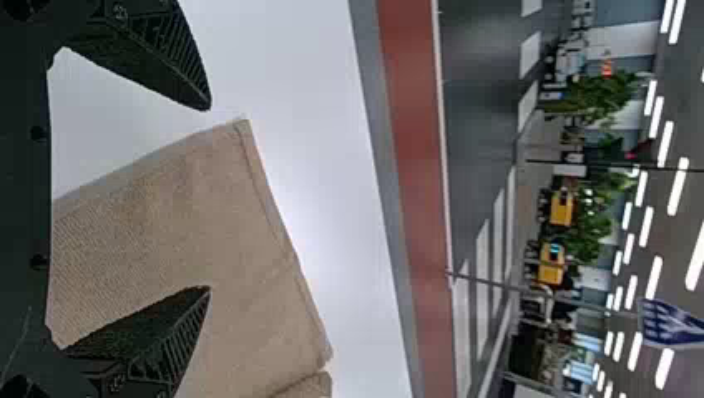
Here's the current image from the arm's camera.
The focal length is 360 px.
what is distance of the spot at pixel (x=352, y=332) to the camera Its depth is about 520 millimeters.
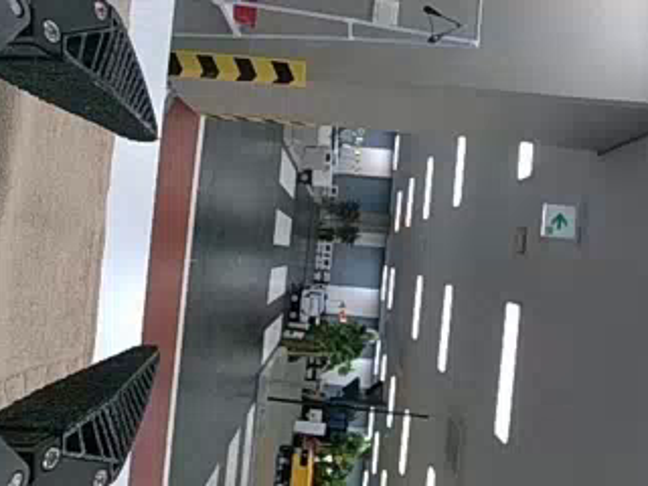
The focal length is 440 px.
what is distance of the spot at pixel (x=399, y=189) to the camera Its depth is about 8544 millimeters.
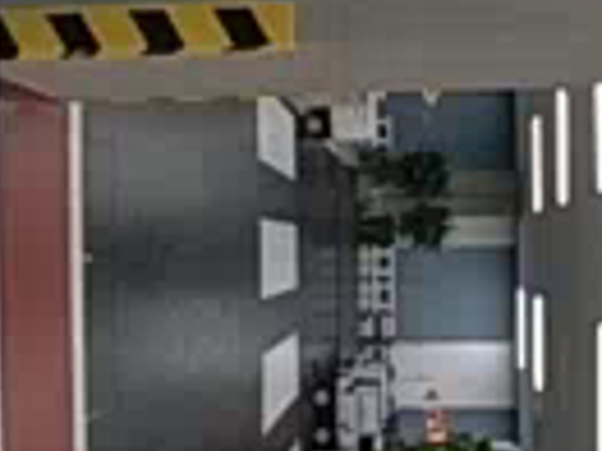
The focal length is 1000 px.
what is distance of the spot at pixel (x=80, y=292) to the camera Its depth is about 3211 millimeters.
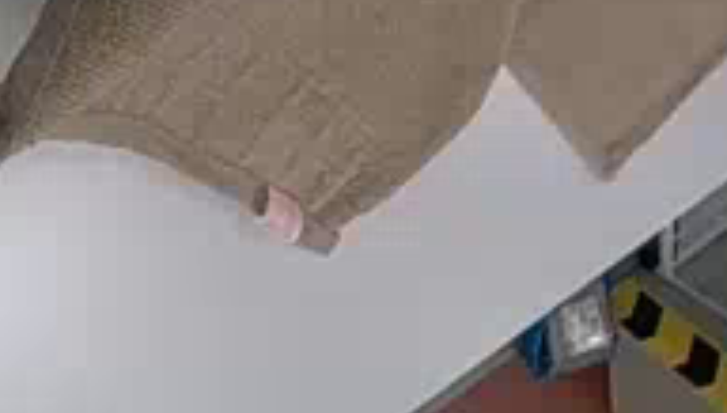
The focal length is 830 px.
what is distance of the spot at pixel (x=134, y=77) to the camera Its depth is about 334 millimeters.
